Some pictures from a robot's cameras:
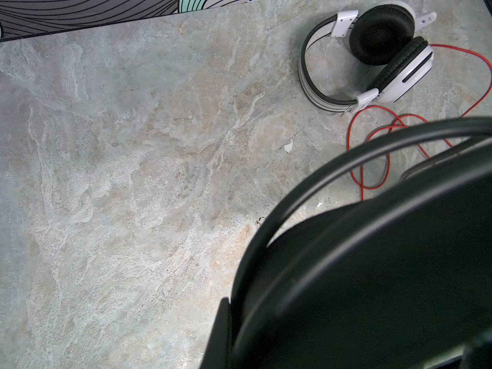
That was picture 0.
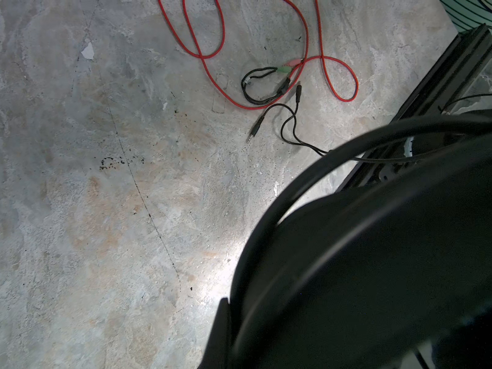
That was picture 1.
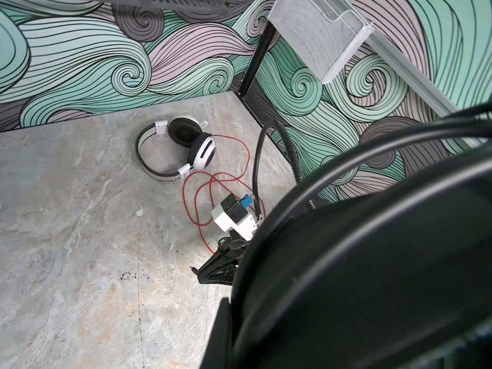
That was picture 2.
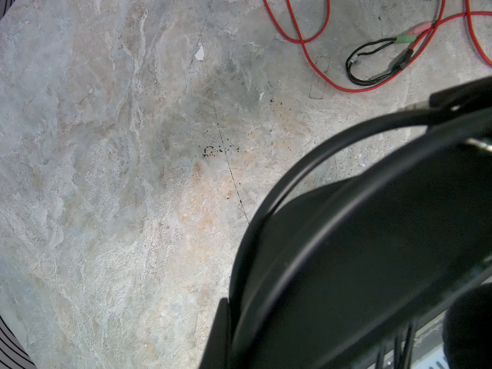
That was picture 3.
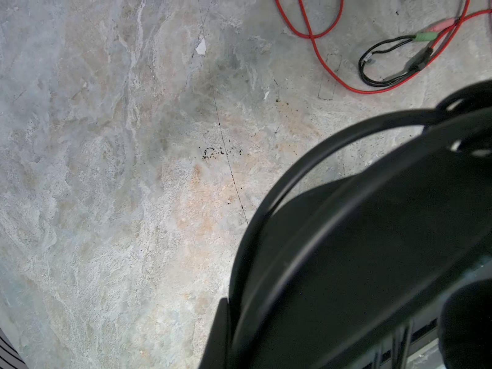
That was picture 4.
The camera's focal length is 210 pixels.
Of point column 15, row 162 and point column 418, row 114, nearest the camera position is point column 418, row 114.
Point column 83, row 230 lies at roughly 316mm from the camera.
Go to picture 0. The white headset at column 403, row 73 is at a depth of 351mm.
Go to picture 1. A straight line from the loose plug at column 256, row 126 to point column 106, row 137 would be 214mm long.
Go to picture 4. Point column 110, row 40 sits 304mm from the camera.
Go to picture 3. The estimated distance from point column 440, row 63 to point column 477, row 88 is 290mm.
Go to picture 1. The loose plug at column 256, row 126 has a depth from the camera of 326mm.
